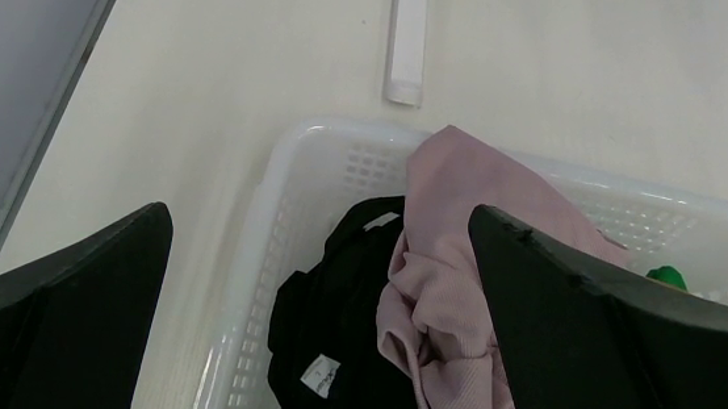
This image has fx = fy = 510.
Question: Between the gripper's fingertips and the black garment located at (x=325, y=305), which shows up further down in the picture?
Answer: the black garment located at (x=325, y=305)

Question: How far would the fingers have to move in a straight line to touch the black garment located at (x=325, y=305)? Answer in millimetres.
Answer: 189 millimetres

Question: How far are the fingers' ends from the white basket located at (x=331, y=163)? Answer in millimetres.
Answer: 228 millimetres

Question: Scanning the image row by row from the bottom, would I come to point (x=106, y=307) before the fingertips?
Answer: yes

